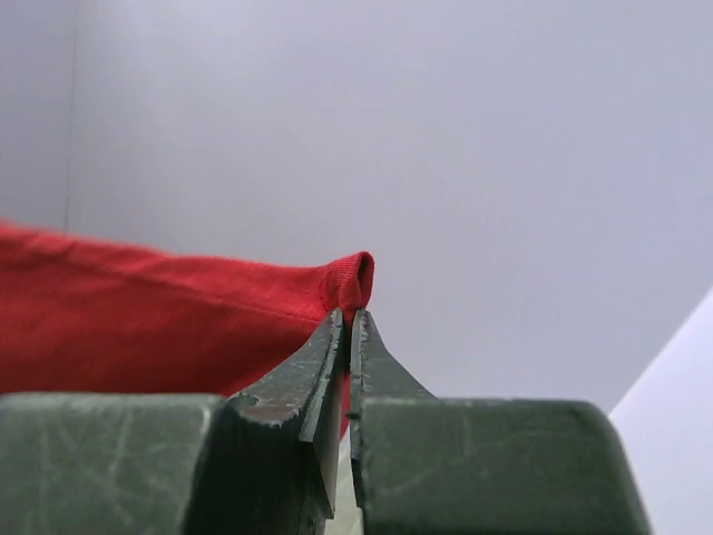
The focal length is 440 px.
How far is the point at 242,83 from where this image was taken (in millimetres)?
755

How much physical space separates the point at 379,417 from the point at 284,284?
0.442ft

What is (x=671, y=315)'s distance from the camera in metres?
0.626

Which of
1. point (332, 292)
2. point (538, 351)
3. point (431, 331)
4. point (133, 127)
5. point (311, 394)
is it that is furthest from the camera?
point (133, 127)

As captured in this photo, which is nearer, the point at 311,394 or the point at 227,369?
the point at 311,394

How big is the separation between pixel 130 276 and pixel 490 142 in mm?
572

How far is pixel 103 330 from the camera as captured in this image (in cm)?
17.9

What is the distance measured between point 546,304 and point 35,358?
0.661 metres

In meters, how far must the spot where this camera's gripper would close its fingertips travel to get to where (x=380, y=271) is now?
0.630

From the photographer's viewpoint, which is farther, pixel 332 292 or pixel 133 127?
pixel 133 127

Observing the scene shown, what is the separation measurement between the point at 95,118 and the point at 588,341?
102.7cm

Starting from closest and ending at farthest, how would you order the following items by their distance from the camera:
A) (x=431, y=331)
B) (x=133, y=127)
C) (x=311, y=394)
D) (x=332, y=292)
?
1. (x=311, y=394)
2. (x=332, y=292)
3. (x=431, y=331)
4. (x=133, y=127)

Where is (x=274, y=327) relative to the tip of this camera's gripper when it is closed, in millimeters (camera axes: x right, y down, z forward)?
(-29, 5, 16)

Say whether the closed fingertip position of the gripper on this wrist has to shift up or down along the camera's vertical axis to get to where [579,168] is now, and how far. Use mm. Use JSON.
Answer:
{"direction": "up", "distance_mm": 153}

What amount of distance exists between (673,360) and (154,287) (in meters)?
0.692

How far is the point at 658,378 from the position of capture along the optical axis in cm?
62.6

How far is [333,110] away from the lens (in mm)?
712

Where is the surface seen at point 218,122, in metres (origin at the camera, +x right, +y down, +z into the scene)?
(-0.268, -0.261, 0.797)

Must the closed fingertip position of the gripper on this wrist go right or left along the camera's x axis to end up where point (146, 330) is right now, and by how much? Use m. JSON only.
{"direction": "left", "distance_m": 0.084}

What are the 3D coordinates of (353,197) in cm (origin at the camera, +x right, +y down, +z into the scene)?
(-2.0, -11.5, 75.0)

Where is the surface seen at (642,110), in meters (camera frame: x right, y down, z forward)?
(0.357, -0.199, 0.559)

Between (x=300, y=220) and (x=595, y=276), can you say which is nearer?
(x=595, y=276)

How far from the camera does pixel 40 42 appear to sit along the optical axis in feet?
2.641

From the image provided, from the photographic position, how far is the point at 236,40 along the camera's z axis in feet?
2.407

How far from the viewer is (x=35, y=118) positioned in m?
0.858

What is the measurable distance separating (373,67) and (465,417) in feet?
2.320

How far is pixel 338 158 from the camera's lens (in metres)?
0.737
